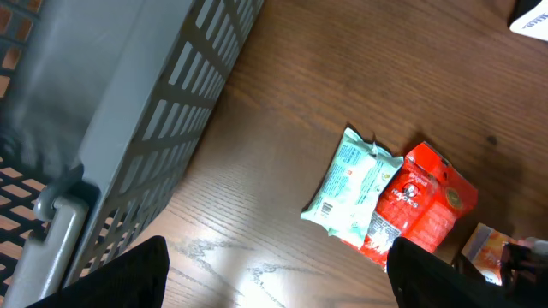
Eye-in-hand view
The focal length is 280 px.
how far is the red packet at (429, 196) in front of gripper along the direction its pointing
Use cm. 20.8
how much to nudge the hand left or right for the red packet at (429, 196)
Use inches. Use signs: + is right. 7.3
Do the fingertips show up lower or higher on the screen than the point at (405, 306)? higher
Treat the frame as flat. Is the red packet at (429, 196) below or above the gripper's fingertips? above
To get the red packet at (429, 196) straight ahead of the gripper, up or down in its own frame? down
